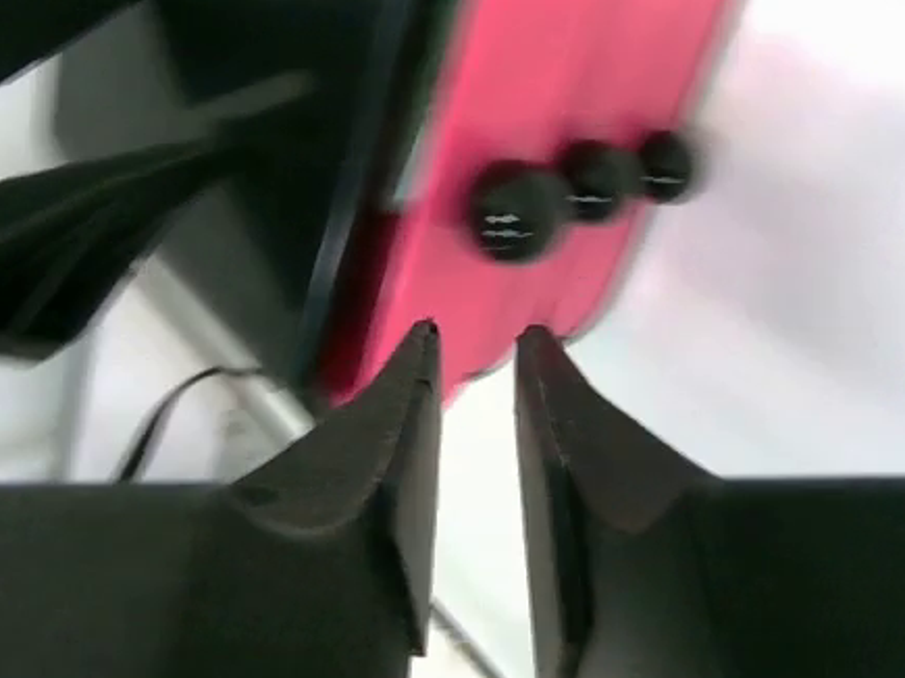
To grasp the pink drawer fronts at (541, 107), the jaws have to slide right.
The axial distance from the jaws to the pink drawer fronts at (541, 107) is 11.2 cm.
